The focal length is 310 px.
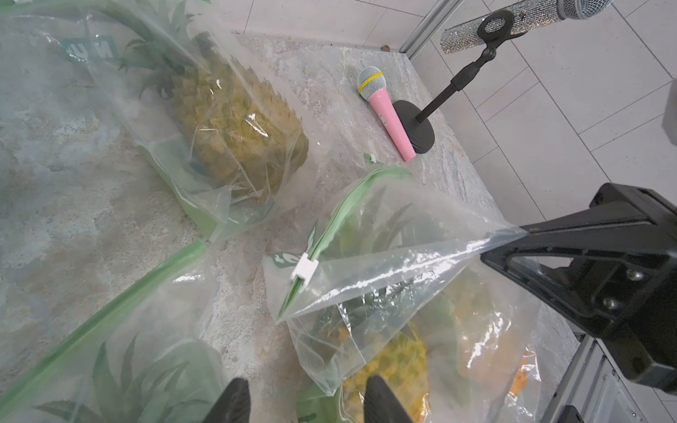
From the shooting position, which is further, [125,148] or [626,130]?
[626,130]

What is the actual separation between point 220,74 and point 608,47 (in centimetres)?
65.2

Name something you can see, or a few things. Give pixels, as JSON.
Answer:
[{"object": "white slider", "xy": [305, 268]}, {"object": "zip-top bag", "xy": [381, 267]}]

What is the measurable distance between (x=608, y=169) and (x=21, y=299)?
833 mm

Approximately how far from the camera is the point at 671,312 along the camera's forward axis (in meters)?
0.18

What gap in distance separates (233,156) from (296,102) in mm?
240

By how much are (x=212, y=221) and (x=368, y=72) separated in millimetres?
412

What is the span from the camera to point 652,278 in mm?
180

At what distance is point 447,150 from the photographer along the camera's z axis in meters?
0.68

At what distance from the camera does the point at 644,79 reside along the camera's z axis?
549 mm

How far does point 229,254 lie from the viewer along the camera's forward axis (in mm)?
317

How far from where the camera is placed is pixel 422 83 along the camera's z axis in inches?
29.11

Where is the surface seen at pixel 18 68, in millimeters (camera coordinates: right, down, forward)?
(-308, -130, 265)

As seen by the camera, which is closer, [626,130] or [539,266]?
[539,266]

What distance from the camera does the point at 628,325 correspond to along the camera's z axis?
192 mm

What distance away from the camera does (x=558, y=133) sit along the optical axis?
2.100ft

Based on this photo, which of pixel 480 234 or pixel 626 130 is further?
pixel 626 130

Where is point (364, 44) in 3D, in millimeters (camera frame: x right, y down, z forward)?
(54, -352, 696)
